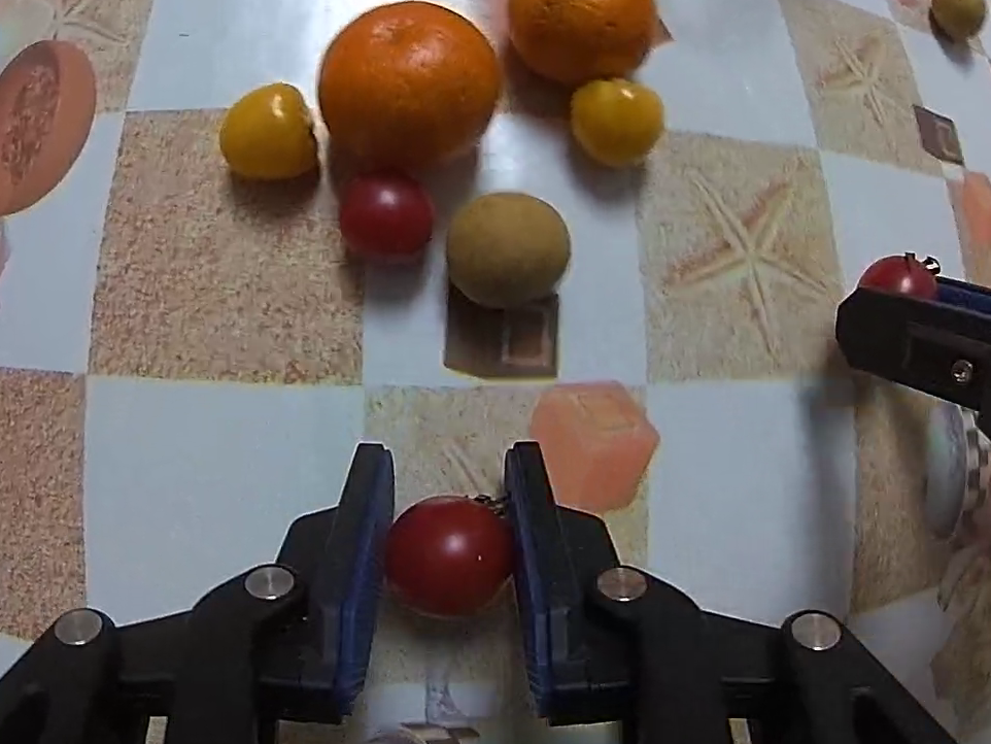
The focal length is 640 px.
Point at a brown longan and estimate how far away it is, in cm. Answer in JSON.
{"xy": [510, 250], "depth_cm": 12.2}
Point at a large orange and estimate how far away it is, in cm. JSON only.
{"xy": [409, 82], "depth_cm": 11.7}
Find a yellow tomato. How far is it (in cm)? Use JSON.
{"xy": [268, 132], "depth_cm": 12.6}
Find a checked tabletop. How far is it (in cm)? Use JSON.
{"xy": [201, 482], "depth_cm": 12.4}
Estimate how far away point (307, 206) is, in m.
0.140
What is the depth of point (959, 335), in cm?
9.4
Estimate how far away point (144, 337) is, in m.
0.129
